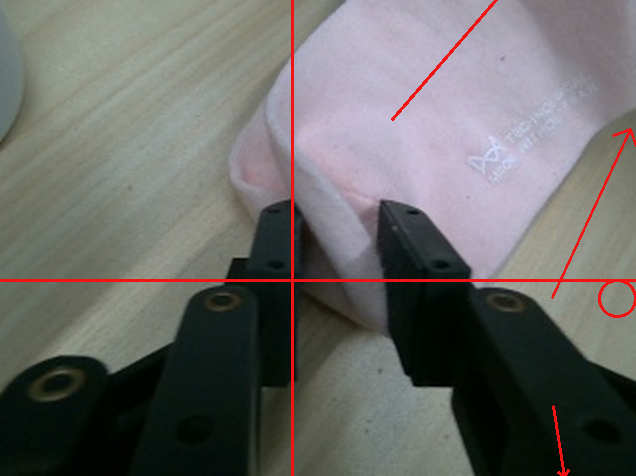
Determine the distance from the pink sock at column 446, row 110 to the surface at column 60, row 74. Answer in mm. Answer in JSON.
{"answer_mm": 106}
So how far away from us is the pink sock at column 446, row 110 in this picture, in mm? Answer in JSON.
{"answer_mm": 120}
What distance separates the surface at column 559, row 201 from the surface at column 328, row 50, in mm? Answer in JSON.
{"answer_mm": 88}
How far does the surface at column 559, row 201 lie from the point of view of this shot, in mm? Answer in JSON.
{"answer_mm": 140}
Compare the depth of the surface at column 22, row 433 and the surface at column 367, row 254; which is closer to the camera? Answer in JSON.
{"answer": "surface at column 22, row 433"}
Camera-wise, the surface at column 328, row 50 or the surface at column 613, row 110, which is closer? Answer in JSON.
{"answer": "surface at column 328, row 50"}
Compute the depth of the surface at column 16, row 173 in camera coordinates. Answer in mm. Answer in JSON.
{"answer_mm": 105}
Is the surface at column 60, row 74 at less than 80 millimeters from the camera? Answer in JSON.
{"answer": false}
